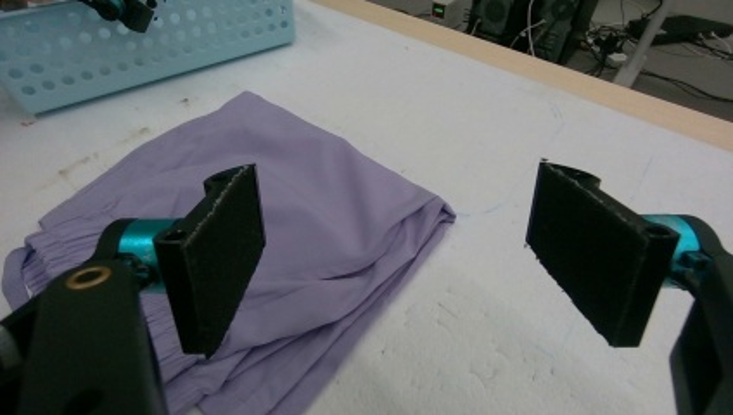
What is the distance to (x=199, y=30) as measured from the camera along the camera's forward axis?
365mm

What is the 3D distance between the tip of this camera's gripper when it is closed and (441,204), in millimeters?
133

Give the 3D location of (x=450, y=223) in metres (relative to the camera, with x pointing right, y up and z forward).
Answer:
(0.057, -0.012, 0.257)

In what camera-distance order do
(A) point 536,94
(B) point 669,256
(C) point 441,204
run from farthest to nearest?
(A) point 536,94, (C) point 441,204, (B) point 669,256

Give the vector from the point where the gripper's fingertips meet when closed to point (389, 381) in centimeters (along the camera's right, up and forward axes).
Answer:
(0.3, -8.3, 7.9)

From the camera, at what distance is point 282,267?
0.731 feet

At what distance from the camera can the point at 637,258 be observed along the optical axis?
73mm

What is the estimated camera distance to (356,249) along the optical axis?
227 mm

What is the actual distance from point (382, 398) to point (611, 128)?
0.298m

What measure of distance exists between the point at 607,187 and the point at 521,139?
76 mm

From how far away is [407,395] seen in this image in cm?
18.8

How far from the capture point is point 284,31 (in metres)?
0.412

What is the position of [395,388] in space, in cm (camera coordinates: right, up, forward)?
(1.5, -9.2, 19.0)

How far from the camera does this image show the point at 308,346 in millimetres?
198

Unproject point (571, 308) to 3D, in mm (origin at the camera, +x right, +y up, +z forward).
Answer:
(119, -59, 217)

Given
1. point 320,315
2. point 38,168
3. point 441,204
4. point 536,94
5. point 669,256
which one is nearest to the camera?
point 669,256

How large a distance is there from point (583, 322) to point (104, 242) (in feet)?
0.754

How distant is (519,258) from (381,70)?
24.9cm

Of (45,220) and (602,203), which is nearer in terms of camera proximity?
(602,203)

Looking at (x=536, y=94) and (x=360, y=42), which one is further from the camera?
(x=360, y=42)

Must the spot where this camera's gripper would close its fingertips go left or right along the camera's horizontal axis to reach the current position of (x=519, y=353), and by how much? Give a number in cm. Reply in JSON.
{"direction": "right", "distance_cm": 7.3}

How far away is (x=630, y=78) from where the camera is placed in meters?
1.445

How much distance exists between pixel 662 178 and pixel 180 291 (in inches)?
13.42

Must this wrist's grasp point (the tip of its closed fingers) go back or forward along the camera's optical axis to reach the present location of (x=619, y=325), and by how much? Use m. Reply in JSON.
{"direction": "back", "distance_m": 0.033}

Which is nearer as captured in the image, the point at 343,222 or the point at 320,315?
the point at 320,315

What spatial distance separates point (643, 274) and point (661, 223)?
0.036 feet

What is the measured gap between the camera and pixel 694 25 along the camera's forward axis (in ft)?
5.873
